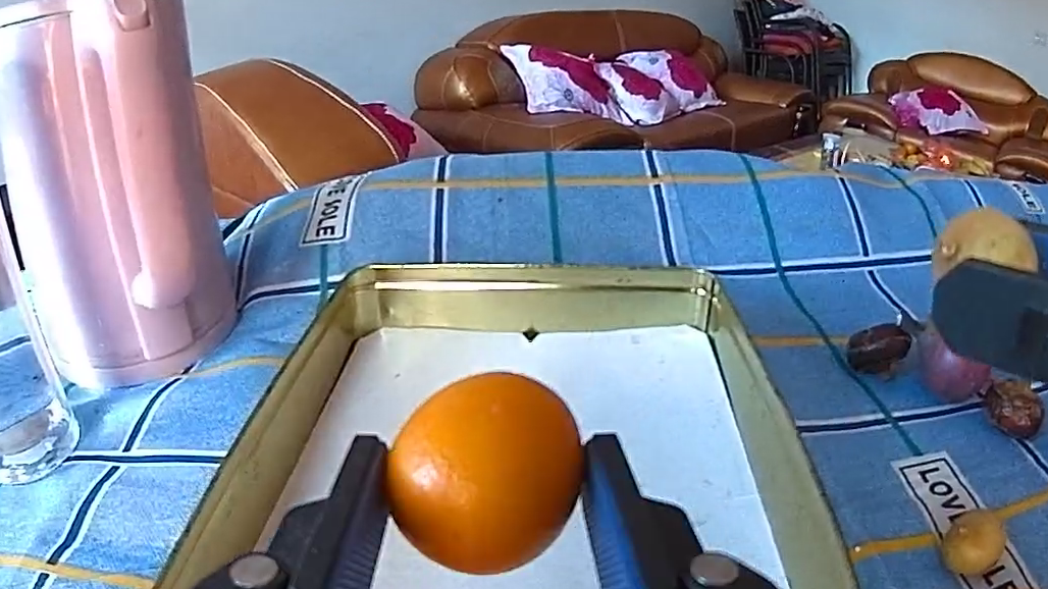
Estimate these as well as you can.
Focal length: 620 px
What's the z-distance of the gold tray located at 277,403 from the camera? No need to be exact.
9 inches

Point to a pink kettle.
109,189

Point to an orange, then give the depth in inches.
484,472, 4 inches

